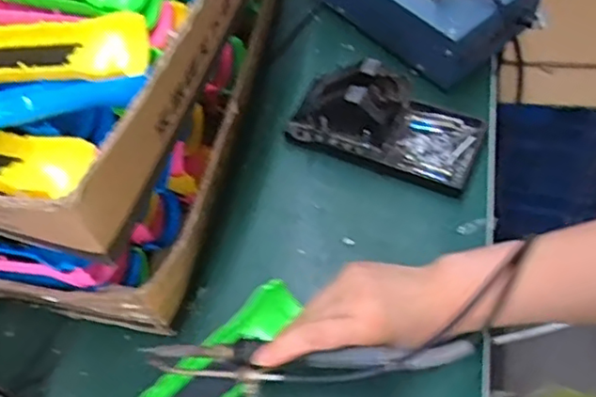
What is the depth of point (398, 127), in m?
0.484
